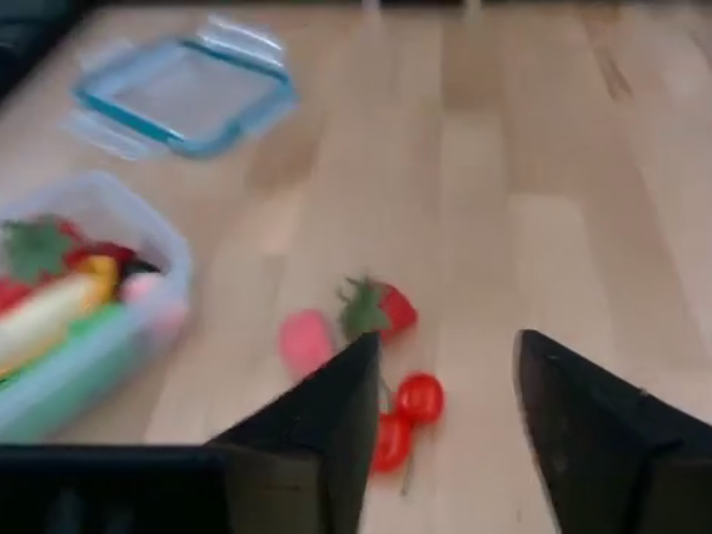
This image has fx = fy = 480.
### How far away from the viewer does the spot at pixel (466,467) sit? In cm, please. Answer in JSON.
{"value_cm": 21.2}

### Range to the spot at pixel (671,80)? In cm, please. Answer in JSON.
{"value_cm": 38.7}

### Which object has the greater depth, the spot at pixel (597,122) or the spot at pixel (680,361)? Answer in JSON.
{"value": "spot at pixel (597,122)"}

### Camera distance of the spot at pixel (337,132)? In cm, please. Answer in JSON.
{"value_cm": 37.9}

